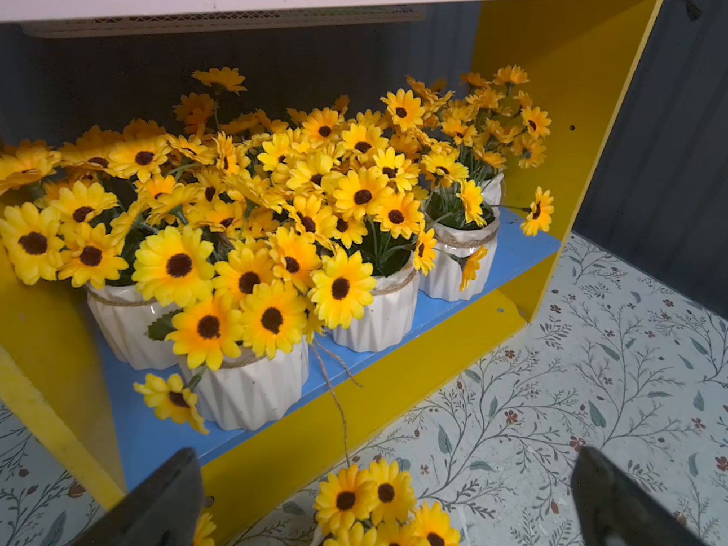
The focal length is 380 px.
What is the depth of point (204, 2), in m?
0.138
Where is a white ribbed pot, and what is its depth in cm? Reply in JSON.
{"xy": [123, 313], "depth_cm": 27.2}
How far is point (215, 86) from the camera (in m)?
0.298
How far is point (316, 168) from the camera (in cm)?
25.7
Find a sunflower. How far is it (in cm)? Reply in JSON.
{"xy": [30, 240], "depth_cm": 19.4}
